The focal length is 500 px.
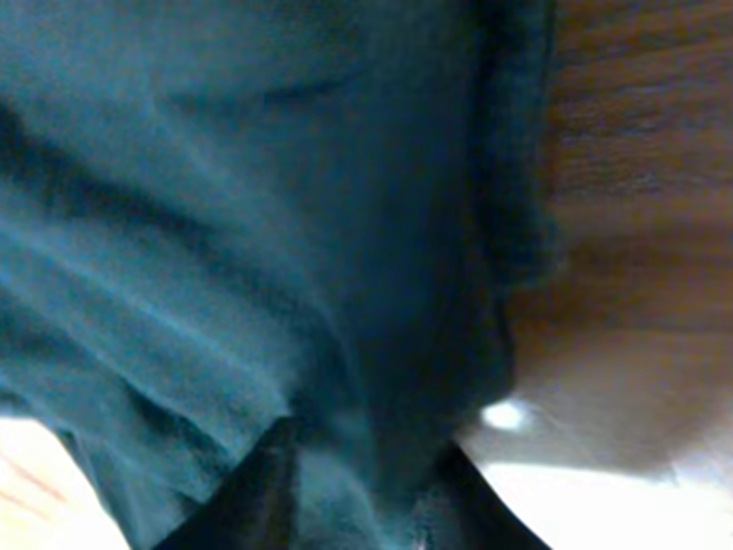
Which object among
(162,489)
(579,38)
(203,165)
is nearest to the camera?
(579,38)

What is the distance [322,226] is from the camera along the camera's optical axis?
77mm

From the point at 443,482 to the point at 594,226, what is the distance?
42 millimetres

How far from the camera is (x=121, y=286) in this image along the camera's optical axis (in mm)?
98

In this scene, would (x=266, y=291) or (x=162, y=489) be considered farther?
(x=162, y=489)

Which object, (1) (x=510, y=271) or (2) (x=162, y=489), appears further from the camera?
(2) (x=162, y=489)

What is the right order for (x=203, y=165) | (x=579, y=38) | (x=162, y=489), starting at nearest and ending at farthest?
1. (x=579, y=38)
2. (x=203, y=165)
3. (x=162, y=489)

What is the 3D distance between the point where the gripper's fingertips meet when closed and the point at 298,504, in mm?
19

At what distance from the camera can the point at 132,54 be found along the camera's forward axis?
3.17 inches

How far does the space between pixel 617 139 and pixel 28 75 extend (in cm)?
10.5

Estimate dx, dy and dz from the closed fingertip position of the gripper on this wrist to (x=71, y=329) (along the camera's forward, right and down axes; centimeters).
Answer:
(1.9, -6.7, -2.2)

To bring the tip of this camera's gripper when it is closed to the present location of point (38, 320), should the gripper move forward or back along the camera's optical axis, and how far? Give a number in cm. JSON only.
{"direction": "forward", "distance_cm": 2.4}

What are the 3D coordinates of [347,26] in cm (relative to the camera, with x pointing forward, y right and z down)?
(6.6, -0.3, -3.3)

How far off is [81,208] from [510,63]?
0.271 feet

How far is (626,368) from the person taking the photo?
0.07 meters

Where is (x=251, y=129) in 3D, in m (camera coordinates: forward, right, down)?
(0.076, -0.018, -0.023)

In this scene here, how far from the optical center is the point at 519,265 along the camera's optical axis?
0.07 m

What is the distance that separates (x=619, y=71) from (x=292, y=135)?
45 millimetres

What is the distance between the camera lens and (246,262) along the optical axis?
87 mm

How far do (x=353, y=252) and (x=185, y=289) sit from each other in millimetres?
35

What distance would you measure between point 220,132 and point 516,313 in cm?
5.5

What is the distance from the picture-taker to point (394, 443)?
0.09 m

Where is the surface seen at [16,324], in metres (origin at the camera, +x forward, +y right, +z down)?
(0.124, -0.089, 0.013)

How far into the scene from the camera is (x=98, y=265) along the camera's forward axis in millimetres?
98

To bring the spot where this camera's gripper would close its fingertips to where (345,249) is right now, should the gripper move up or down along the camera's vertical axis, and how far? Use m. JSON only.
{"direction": "up", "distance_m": 0.038}

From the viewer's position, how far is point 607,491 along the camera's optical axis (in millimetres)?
84
